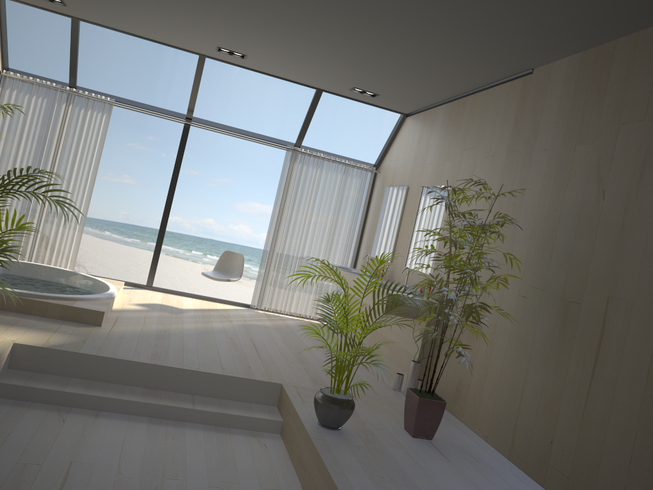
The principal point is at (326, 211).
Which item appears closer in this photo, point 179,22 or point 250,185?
point 179,22

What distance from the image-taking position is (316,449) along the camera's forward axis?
3091 millimetres

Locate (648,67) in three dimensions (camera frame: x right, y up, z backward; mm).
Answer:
(1846, 821, -3239)

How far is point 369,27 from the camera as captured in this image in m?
4.31

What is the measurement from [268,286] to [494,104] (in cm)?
359

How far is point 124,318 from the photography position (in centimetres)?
505

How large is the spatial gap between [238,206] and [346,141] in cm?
386

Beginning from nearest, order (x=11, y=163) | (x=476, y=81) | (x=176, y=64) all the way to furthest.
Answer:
(x=476, y=81) < (x=11, y=163) < (x=176, y=64)

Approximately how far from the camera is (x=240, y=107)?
56.3 ft

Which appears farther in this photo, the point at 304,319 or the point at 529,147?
the point at 304,319

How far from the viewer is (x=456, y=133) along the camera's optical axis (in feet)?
17.9

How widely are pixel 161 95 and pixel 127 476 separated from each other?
587 inches

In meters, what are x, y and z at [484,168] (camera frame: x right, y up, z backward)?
(1.34, 0.36, -4.76)

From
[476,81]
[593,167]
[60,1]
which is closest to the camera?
[593,167]

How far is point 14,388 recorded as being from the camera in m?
3.46

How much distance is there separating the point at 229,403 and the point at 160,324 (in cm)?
146

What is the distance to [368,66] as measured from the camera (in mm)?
5288

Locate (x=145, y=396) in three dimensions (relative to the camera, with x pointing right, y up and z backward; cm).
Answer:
(-121, -124, -376)

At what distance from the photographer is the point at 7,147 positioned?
6.28 meters

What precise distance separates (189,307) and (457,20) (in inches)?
163

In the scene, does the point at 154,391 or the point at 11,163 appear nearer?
the point at 154,391

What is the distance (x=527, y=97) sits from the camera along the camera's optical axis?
4387mm

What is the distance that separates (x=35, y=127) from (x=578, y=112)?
5550 millimetres
